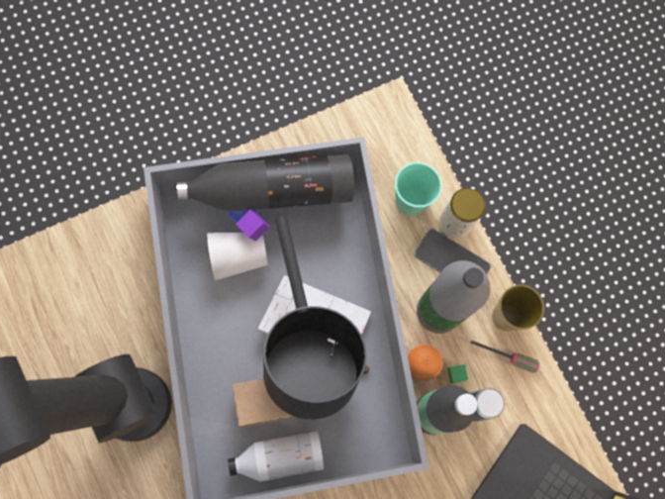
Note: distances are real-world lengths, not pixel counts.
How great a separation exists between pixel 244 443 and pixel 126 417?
0.288 metres

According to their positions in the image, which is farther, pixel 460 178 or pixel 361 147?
pixel 460 178

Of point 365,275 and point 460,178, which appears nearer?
point 365,275

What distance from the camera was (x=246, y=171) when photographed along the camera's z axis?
4.808ft

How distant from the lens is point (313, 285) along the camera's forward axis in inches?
61.75

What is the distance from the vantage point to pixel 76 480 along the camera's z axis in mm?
1467

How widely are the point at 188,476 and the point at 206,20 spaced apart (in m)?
1.729

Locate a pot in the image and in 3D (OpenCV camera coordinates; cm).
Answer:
(310, 350), at (-3.9, 17.8, 146.0)

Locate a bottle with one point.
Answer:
(453,297)

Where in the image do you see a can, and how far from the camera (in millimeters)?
(462, 213), 1493 millimeters

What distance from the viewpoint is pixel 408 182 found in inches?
63.19

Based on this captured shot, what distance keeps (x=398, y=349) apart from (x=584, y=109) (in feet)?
5.085

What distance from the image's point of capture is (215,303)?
5.089 ft

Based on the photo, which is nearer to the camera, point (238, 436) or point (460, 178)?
point (238, 436)

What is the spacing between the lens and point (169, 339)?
1.415 meters

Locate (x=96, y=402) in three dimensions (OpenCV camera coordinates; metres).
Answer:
(-0.333, 0.216, 1.184)

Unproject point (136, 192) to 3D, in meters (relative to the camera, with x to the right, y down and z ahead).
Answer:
(-0.374, -0.109, 1.598)

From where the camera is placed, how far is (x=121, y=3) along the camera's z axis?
2.679 meters

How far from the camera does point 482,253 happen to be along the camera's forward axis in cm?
160.3

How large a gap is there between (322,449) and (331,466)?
0.034m
